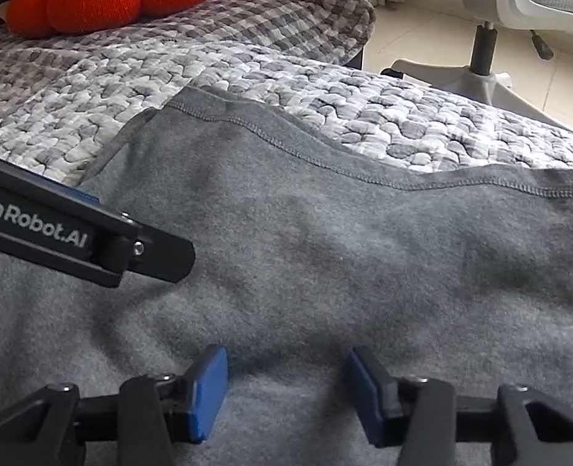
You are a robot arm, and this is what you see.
<question>Of the spot at pixel (252,410) and the spot at pixel (300,7), which is a longer way from the camera?
A. the spot at pixel (300,7)
B. the spot at pixel (252,410)</question>
<answer>A</answer>
<question>Between the spot at pixel (383,153) and the spot at pixel (316,405), which is further from where the shot was taken?
A. the spot at pixel (316,405)
B. the spot at pixel (383,153)</question>
<answer>B</answer>
<question>In this image, is the spot at pixel (314,176) over 30 cm away from the camera?
A. No
B. Yes</question>
<answer>A</answer>
<question>Estimate the distance from the camera to the spot at pixel (306,236).
A. 20.5 cm
B. 11.3 cm</question>
<answer>A</answer>
